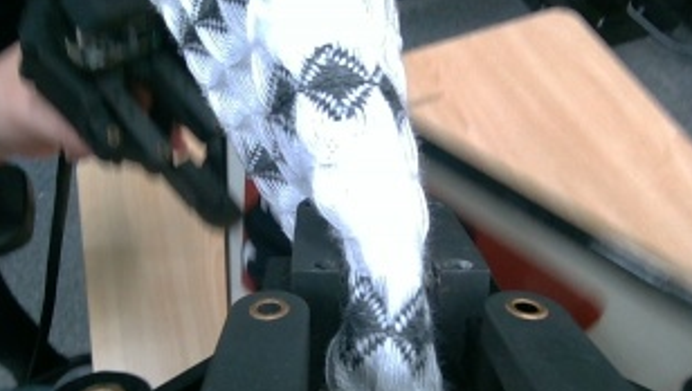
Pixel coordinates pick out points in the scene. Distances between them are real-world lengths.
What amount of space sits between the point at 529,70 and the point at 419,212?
0.530 m

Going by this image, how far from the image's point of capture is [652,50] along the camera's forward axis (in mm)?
1414

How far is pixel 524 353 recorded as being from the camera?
63 mm

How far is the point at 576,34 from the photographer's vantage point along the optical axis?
57.7 cm

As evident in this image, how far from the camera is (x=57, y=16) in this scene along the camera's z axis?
0.213m

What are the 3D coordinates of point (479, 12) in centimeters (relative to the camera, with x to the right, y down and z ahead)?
(40.8, -56.1, 151.9)

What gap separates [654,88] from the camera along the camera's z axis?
4.409 ft

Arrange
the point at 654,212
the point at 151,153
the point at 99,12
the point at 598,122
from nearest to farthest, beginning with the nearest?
the point at 99,12 < the point at 151,153 < the point at 654,212 < the point at 598,122

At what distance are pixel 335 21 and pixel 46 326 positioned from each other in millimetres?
550

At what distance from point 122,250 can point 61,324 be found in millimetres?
818

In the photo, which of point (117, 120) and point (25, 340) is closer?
point (117, 120)

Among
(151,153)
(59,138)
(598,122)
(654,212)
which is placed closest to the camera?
(151,153)

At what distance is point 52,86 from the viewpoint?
8.50 inches

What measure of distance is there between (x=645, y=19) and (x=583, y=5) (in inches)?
6.98

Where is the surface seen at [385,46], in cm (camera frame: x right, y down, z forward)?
(0.6, -2.5, 8.1)

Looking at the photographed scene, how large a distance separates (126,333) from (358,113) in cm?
41.4

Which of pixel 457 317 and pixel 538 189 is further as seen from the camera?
pixel 538 189

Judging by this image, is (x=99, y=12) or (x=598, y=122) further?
(x=598, y=122)

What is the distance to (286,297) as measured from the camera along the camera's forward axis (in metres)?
0.073

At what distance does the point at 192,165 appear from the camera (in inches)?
9.10

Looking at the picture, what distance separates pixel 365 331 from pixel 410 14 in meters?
1.575

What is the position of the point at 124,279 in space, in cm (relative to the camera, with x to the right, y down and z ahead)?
(-20.7, 7.9, 44.5)

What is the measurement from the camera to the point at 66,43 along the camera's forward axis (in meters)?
0.217
